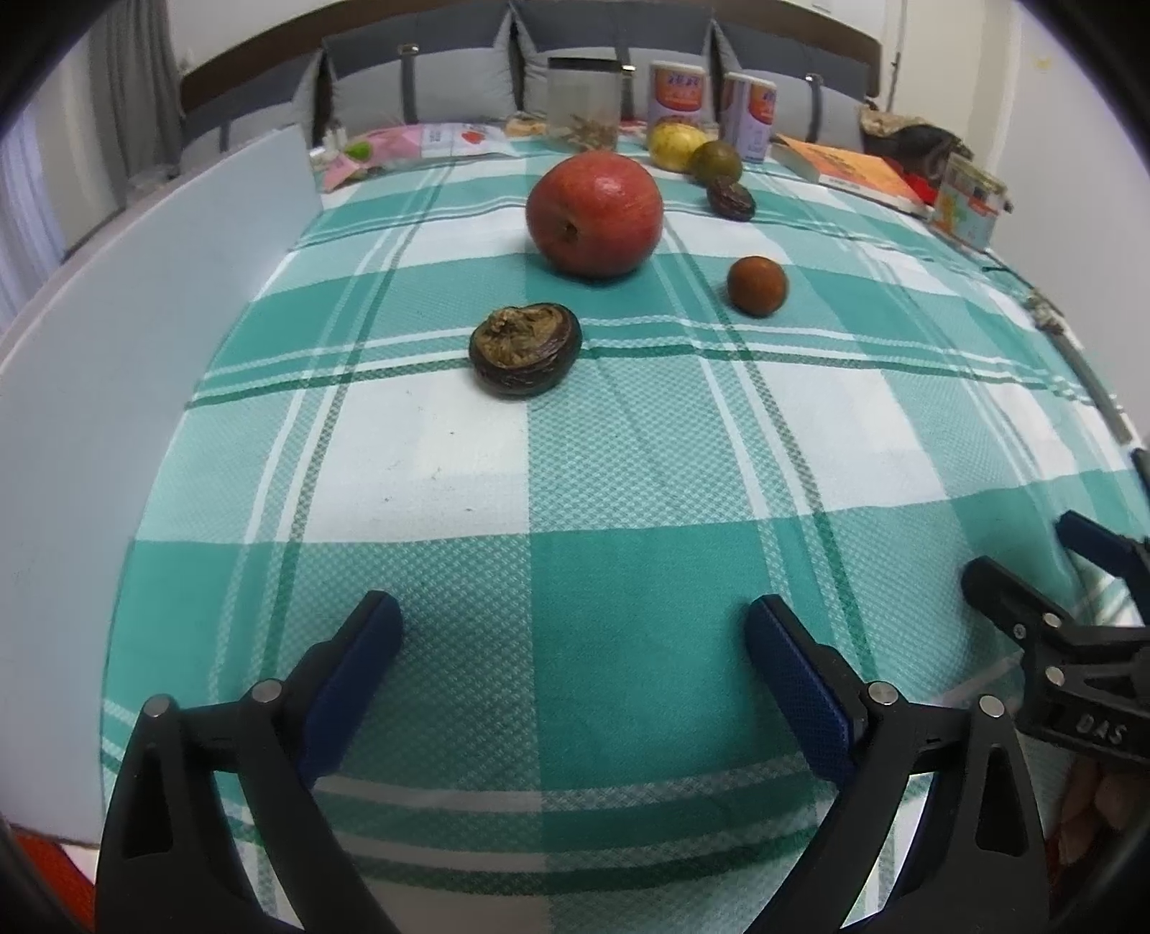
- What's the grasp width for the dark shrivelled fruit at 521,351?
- Around 4.0cm.
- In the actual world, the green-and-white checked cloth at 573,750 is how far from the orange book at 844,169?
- Around 65.9cm.
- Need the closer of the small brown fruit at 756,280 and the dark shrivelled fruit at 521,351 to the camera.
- The dark shrivelled fruit.
